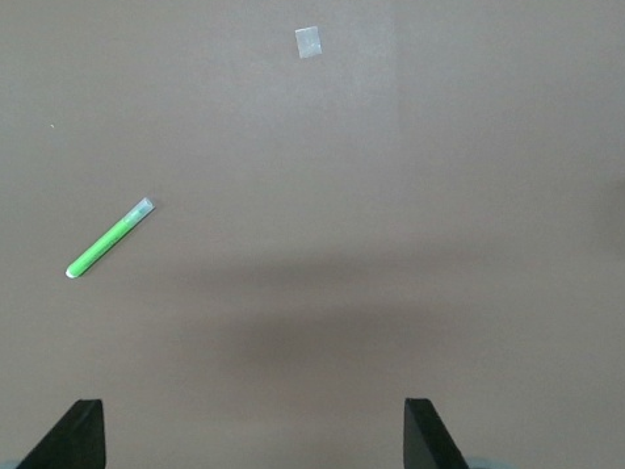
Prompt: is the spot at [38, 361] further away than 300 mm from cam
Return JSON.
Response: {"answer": true}

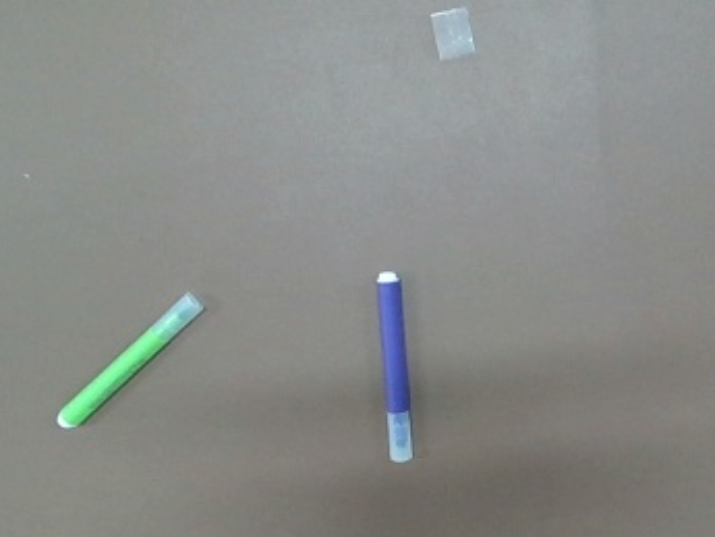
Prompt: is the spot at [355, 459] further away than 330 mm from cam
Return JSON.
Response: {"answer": true}

